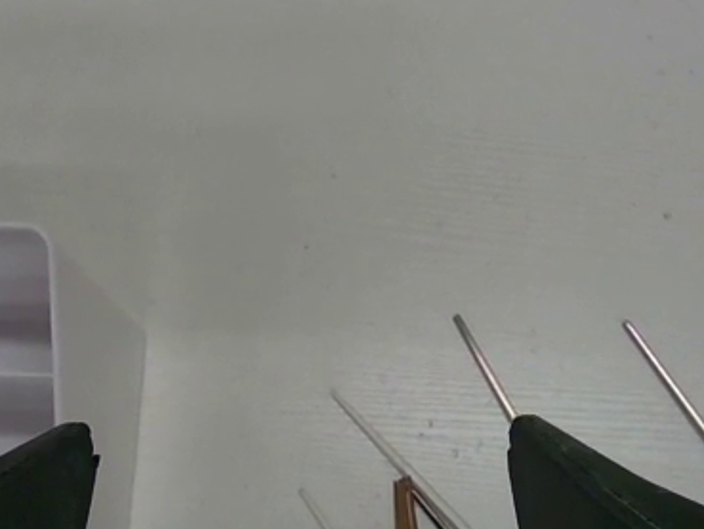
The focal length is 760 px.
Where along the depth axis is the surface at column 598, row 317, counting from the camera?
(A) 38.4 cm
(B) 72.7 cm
(A)

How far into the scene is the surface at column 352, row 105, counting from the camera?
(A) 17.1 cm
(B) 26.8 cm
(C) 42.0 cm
(C)

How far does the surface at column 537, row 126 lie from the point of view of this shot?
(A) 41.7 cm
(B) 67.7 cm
(A)

